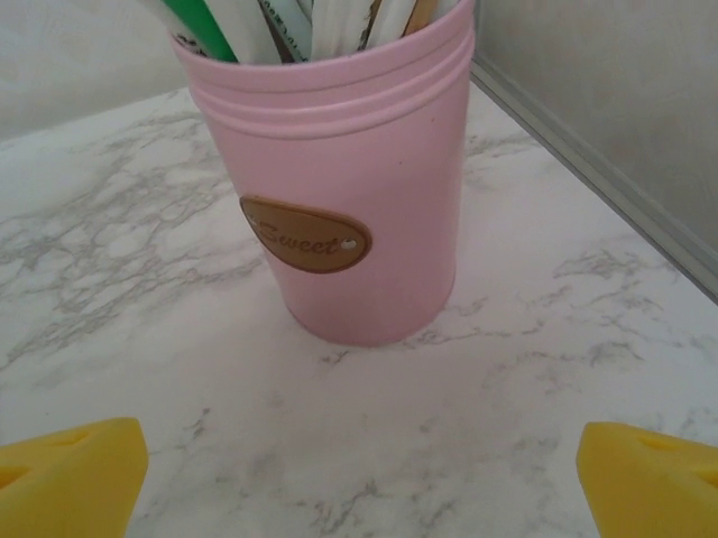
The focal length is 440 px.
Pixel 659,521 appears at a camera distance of 7.0 centimeters.
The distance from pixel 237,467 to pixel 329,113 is 16.6 centimeters.
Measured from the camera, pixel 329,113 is 12.7 centimeters away.
